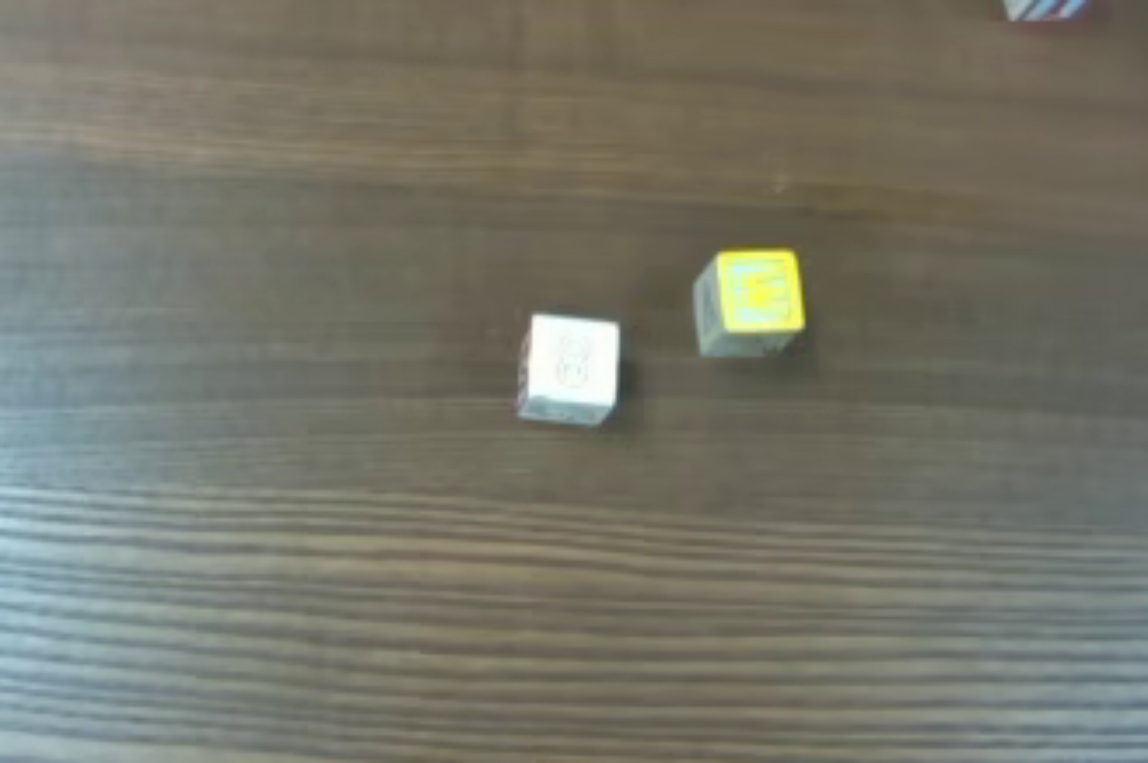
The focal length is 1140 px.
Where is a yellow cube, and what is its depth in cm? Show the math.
Location: (747, 288)
Opposite edges: (694, 302), (803, 302)
Span in the image = 803 − 694 = 109 px
Actual span ≈ 3.8 cm
Distance from the camera = focal length × actual span / span in the image = 1140 × 3.8 / 109 = 39.7 cm
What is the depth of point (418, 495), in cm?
39.9
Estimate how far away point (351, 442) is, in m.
0.40
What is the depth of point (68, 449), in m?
0.39
